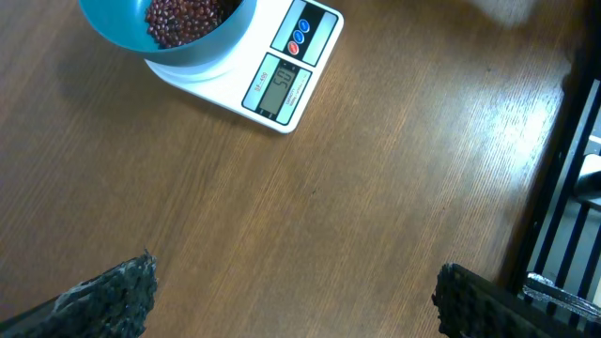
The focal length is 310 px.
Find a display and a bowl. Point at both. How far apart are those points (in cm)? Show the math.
Display: at (280, 84), depth ≈ 33.2 cm
Bowl: at (115, 17), depth ≈ 30.0 cm
Offset across the image ≈ 17.2 cm
Depth offset = 33.2 - 30.0 = 3.2 cm
Total distance = sqrt(offset across the image^2 + depth offset^2) = sqrt(17.2^2 + 3.2^2) = 17.5 cm
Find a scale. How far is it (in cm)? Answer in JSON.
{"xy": [259, 83], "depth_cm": 33.1}
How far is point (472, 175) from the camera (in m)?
0.319
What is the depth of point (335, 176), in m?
0.329
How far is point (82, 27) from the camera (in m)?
0.386
